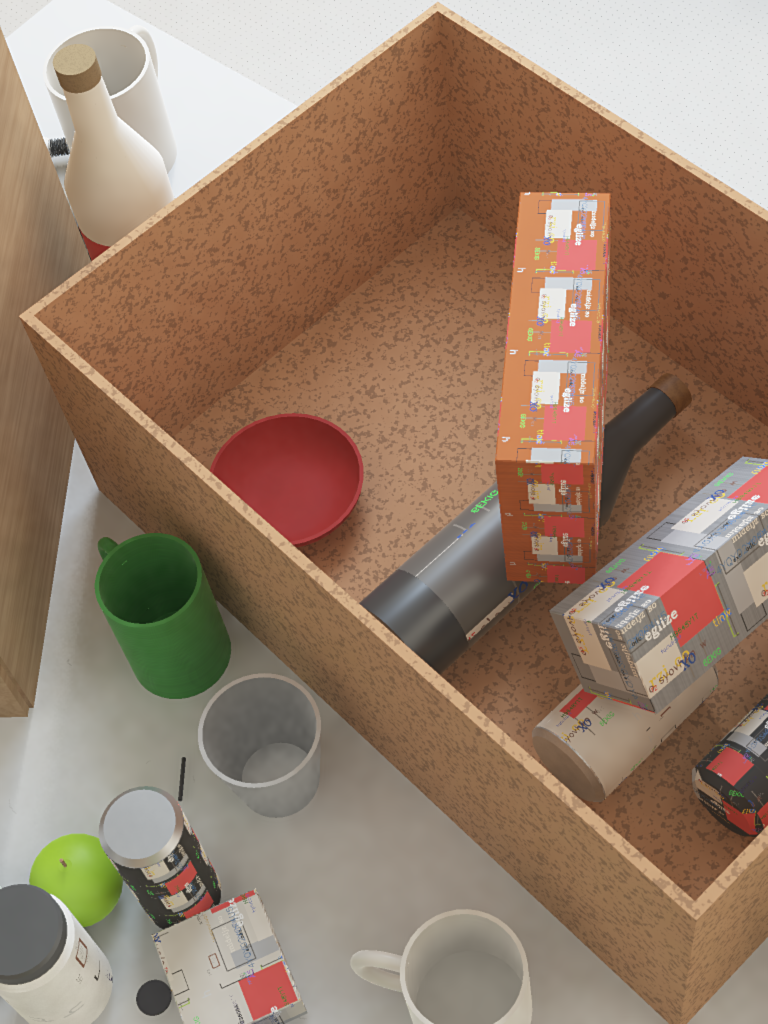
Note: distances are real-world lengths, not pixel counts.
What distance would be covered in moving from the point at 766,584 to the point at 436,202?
1.605ft

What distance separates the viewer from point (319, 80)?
2.71m

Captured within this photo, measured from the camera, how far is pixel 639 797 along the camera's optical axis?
115.2 cm

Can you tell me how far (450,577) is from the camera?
117.1cm

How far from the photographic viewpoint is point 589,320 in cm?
107.9

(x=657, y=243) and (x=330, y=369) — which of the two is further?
(x=330, y=369)

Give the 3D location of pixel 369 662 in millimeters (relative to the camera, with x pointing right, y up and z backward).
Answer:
(-9, -93, -1047)

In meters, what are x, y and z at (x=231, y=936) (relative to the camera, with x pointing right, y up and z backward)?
(-0.099, -0.276, -1.102)

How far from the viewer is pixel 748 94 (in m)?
2.59

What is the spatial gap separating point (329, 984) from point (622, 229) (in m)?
0.59

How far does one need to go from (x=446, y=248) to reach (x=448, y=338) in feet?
0.31

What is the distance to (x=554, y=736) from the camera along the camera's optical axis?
1.11m

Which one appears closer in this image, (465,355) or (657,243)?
(657,243)

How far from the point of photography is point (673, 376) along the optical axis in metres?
1.27

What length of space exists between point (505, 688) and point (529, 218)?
330 mm

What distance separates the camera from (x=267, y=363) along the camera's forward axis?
4.532 feet

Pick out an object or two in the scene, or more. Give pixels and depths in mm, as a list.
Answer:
- mug (152, 595): 1238 mm
- coin (153, 997): 1115 mm

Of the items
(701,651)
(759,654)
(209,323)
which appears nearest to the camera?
(701,651)
